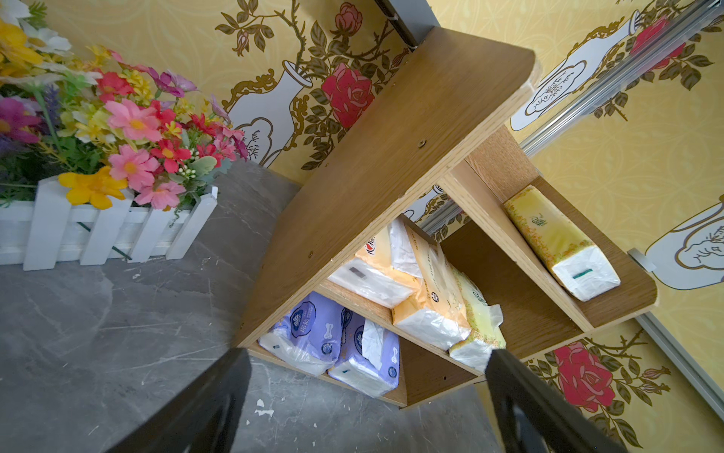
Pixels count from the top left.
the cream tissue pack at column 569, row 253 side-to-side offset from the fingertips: 227 millimetres to the right
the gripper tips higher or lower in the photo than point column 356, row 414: higher
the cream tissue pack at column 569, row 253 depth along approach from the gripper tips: 170 millimetres
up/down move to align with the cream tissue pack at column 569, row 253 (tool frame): 69 millimetres down
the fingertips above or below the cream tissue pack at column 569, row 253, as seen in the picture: below
